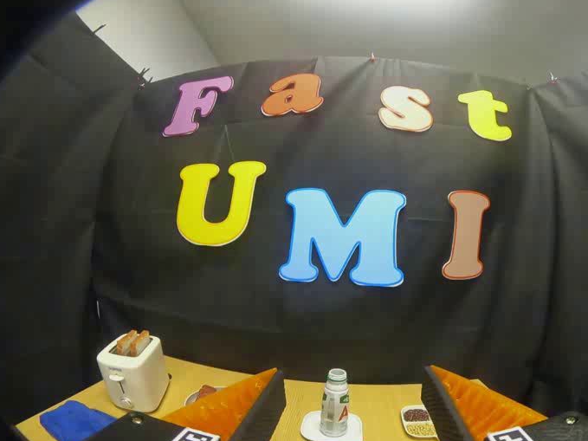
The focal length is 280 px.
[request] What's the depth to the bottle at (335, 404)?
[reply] 447 mm
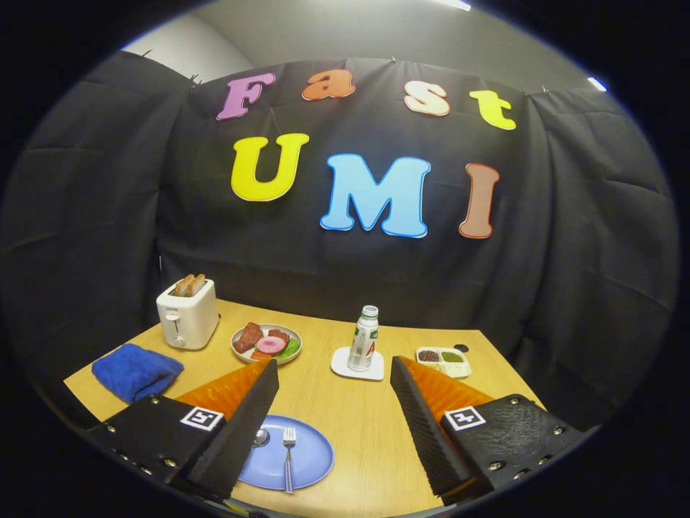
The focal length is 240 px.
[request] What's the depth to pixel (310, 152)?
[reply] 719 mm
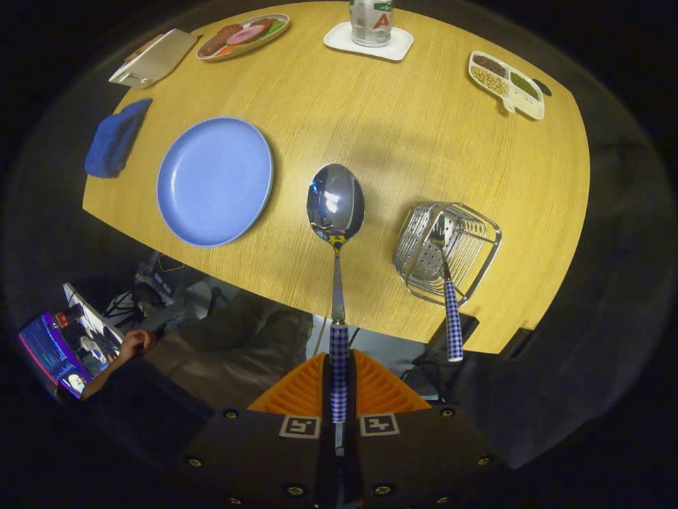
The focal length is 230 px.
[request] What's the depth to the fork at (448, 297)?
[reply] 201 mm
